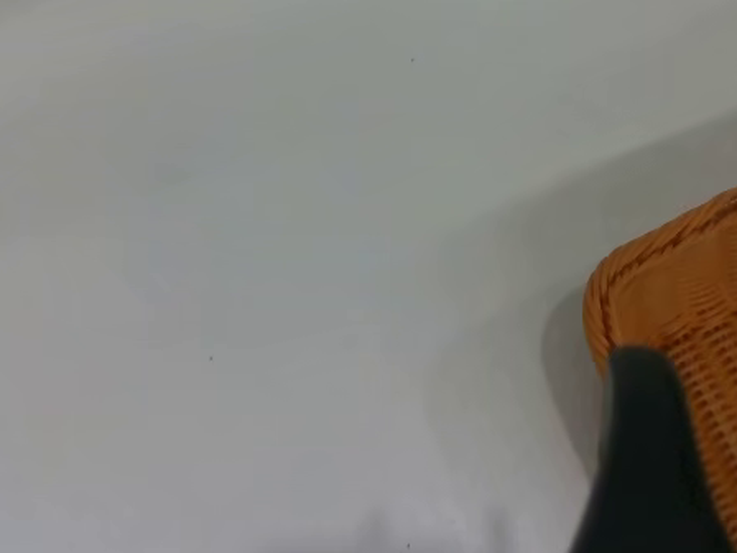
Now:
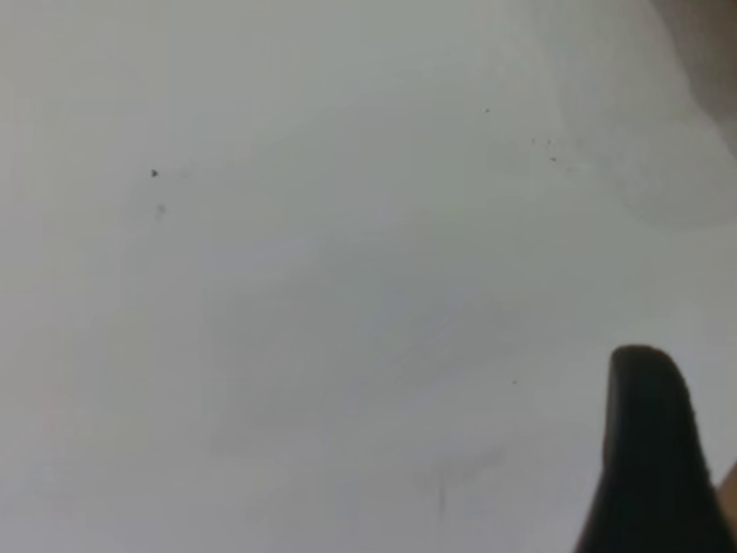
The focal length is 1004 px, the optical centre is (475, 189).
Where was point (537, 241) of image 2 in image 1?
out of view
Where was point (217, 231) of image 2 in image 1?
out of view
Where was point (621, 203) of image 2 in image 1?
out of view
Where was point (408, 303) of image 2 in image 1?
out of view
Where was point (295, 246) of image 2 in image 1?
out of view
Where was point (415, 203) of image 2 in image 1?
out of view
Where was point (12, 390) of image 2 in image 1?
out of view
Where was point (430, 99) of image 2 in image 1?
out of view
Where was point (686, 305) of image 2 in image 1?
out of view
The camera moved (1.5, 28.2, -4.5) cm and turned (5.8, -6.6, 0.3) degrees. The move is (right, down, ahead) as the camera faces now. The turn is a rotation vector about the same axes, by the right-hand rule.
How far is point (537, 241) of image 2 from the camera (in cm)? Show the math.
Same point in image 1: out of view, so can't triangulate
Depth by eye ~ 46.6 cm
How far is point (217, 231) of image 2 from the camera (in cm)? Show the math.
Same point in image 1: out of view, so can't triangulate
Depth by eye ~ 47.9 cm
